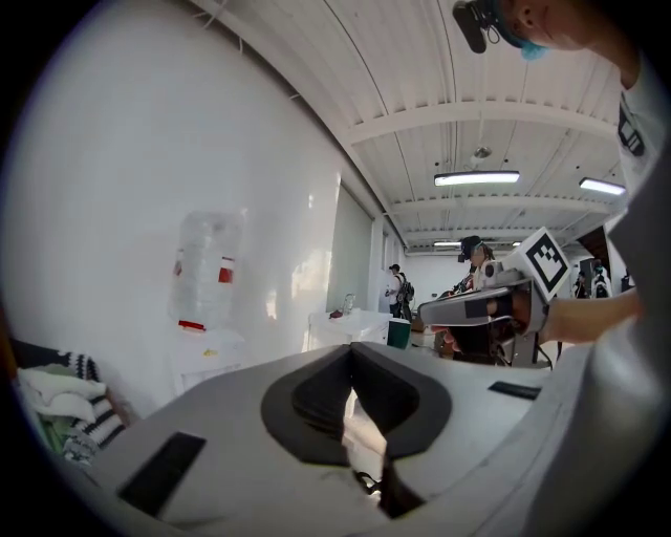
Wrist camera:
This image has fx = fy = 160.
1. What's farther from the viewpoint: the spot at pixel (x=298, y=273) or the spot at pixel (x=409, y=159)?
The spot at pixel (x=409, y=159).
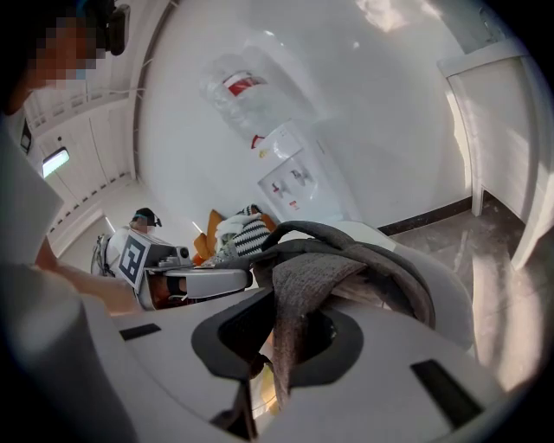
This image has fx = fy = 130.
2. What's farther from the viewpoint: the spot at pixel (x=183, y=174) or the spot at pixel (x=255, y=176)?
The spot at pixel (x=183, y=174).
